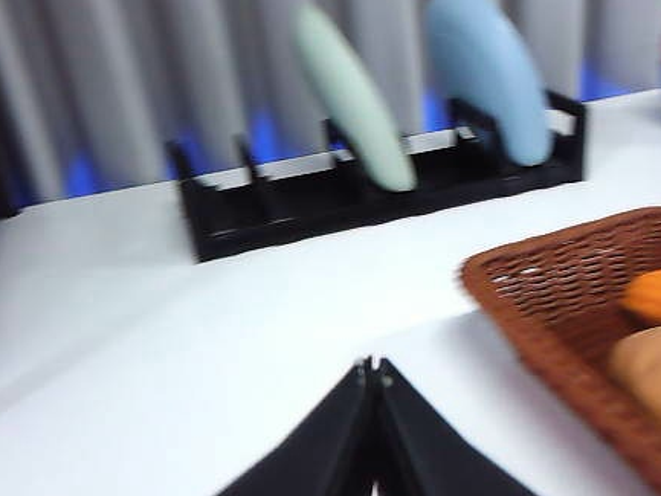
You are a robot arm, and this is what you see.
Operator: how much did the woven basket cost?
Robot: Can't tell the basket's price from a photo.
Operator: How far apart are the spot at pixel x=37, y=164 and the plate rack @ x=373, y=191 in real space, point to point? (Unit: millimeters)
Robot: 368 mm.
Operator: what is distance of the spot at pixel x=400, y=417 to the camera
(Unit: millimeters)
Robot: 103 mm.
Operator: Length of the straight line joining the spot at pixel x=400, y=417 and the spot at pixel x=293, y=148? (Unit: millimeters)
Robot: 762 mm.
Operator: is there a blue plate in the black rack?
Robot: Yes, a light blue plate is standing in the rack.
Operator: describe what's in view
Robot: A white table with a black rack holding a pale green plate and a light blue plate, a brown woven basket with an orange item and a tan item at the right, a grey curtain behind, and dark gripper fingers at the bottom.
Operator: For this image, is the spot at pixel x=283, y=150 less than 2000 mm away from the camera?
Robot: Yes.
